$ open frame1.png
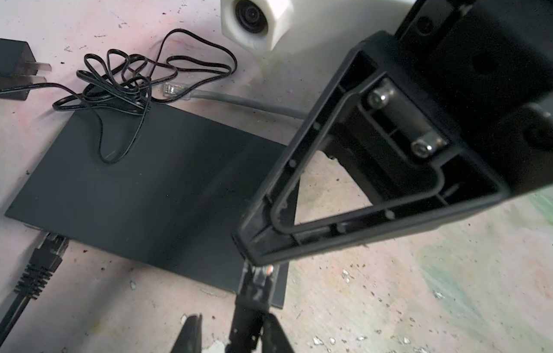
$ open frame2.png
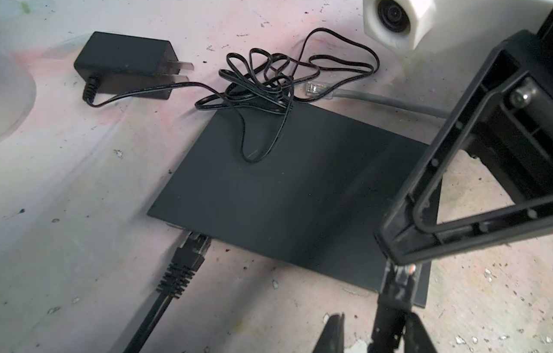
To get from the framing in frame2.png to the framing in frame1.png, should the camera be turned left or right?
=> right
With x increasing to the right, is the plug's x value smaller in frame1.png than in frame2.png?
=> yes
